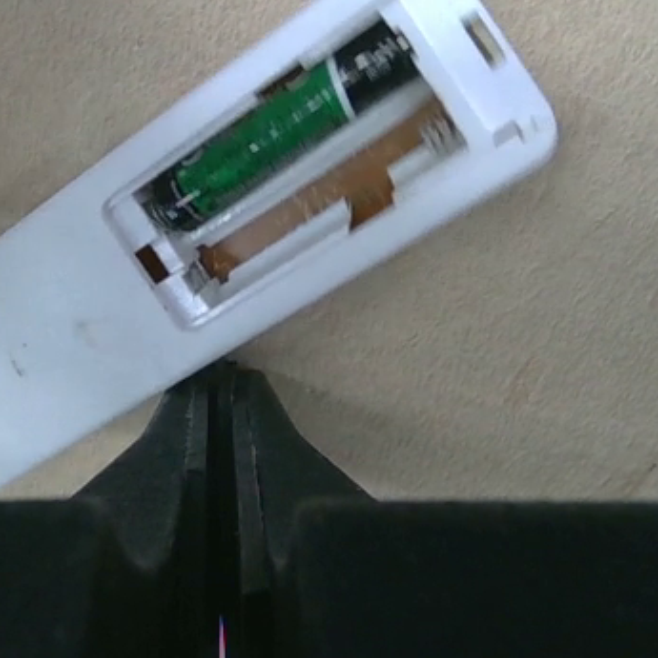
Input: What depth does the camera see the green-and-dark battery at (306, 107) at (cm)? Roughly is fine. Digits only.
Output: 12
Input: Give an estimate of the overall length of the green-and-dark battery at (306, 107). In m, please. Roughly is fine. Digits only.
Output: 0.04
